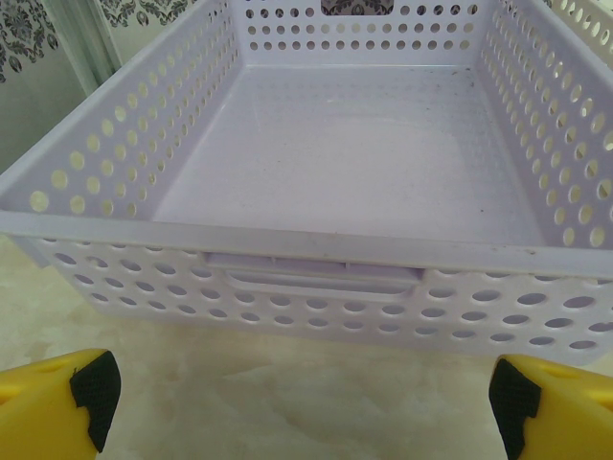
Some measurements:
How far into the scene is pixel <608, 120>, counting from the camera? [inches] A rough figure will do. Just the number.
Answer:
7
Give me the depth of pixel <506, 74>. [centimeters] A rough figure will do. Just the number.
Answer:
28
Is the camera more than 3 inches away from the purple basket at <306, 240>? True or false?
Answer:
True
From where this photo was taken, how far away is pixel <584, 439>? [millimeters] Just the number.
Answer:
65
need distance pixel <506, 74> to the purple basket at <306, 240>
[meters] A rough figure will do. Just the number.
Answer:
0.26
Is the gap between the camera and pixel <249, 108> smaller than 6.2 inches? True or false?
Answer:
False
